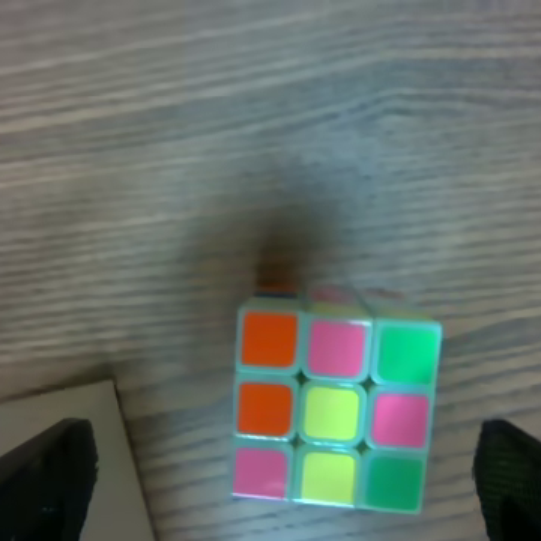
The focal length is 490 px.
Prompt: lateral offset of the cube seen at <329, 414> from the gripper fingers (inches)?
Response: 0.6 in to the right or so.

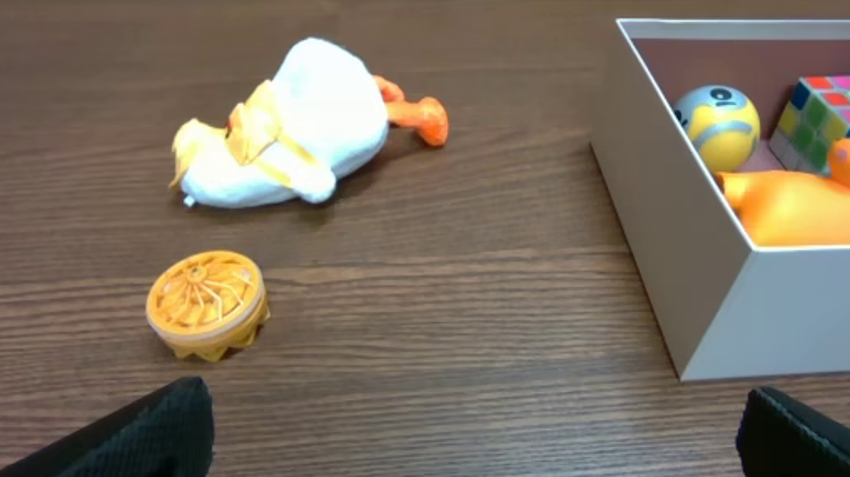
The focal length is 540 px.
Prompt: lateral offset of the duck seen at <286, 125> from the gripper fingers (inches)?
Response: 4.2 in to the left or so.

